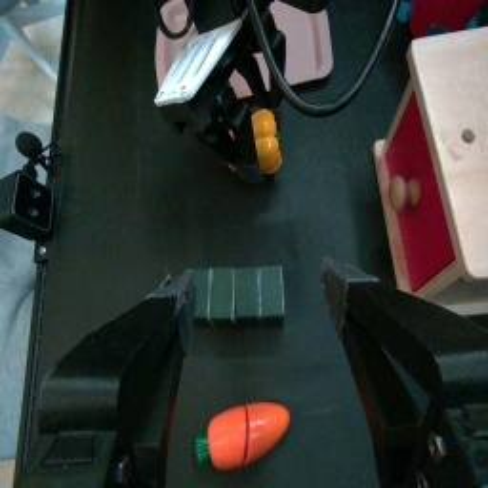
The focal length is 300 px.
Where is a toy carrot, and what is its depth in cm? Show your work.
Location: (244, 433)
Edges: (197, 457), (288, 412)
Size in pixels = √((288 − 197)² + (457 − 412)²) = 102 px
Actual size ≈ 7.9 cm
Distance = focal length × actual size / size in pixels = 300 × 7.9 / 102 = 23.2 cm
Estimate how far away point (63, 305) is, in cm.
32.5
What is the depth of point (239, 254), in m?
0.320
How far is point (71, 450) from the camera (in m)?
0.068
